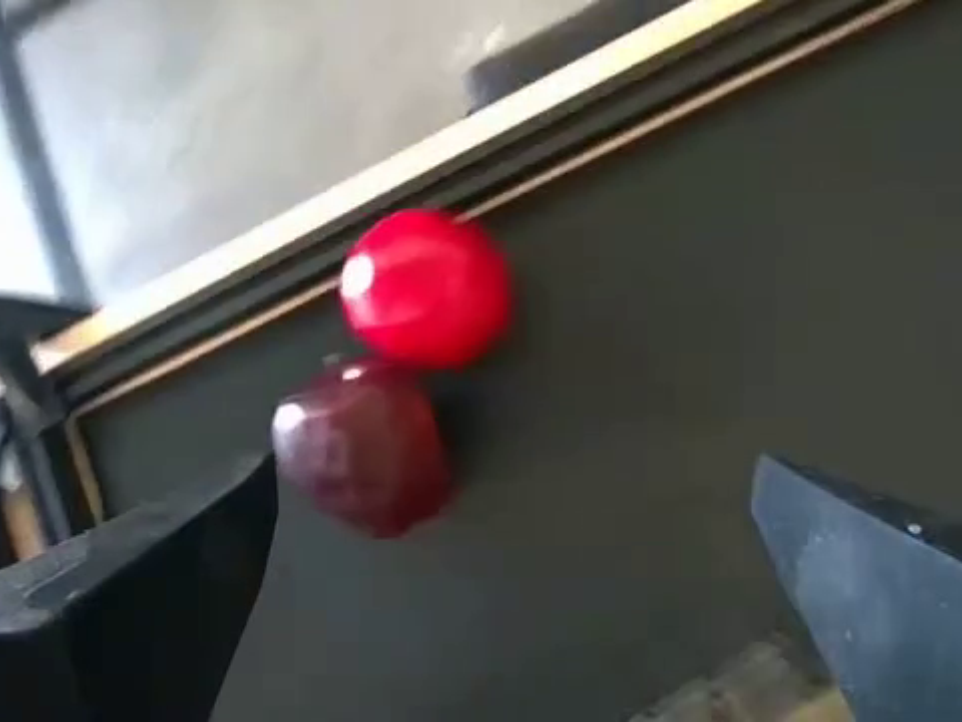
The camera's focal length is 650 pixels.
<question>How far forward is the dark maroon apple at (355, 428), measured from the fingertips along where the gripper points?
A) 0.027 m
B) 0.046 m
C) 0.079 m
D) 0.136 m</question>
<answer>D)</answer>
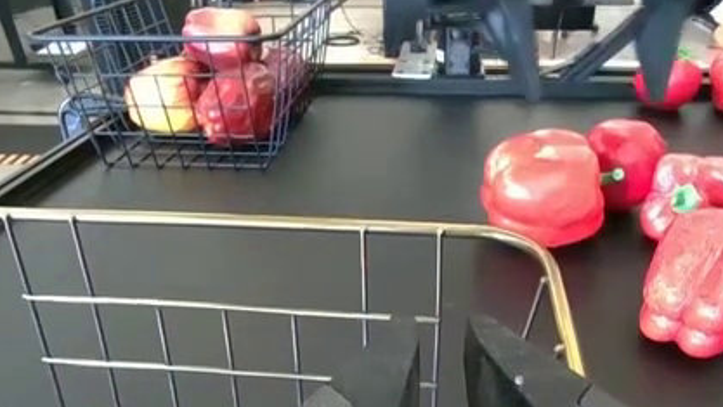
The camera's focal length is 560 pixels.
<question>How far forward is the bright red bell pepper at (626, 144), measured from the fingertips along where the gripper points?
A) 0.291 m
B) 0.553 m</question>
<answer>A)</answer>
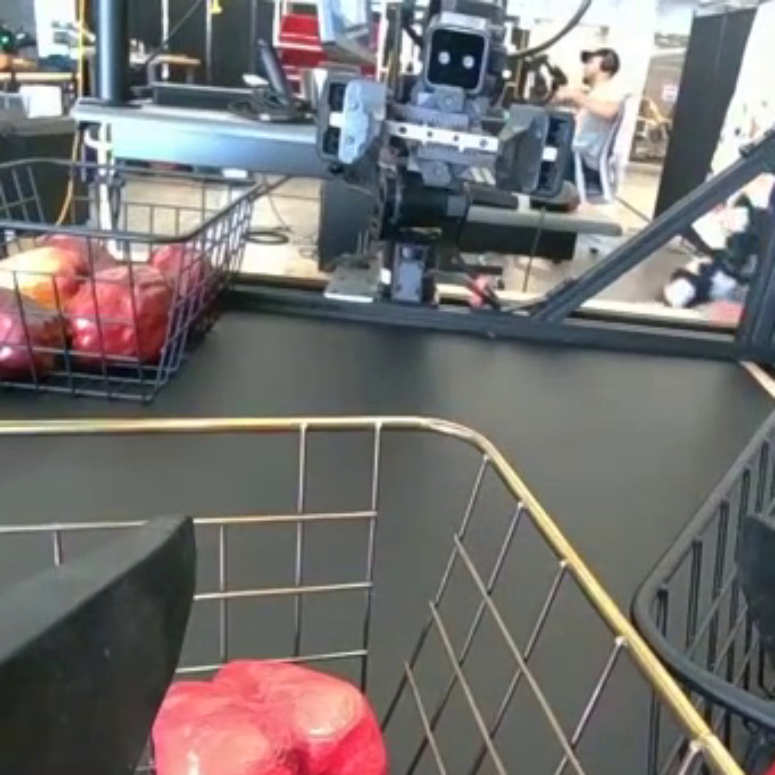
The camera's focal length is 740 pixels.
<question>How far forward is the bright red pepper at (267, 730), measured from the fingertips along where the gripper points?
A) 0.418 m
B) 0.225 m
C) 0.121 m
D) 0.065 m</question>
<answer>D)</answer>
